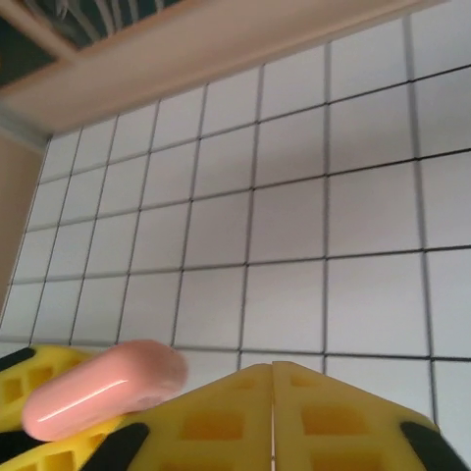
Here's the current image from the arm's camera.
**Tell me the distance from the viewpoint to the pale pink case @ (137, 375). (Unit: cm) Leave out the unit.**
14

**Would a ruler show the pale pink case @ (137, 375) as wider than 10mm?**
yes

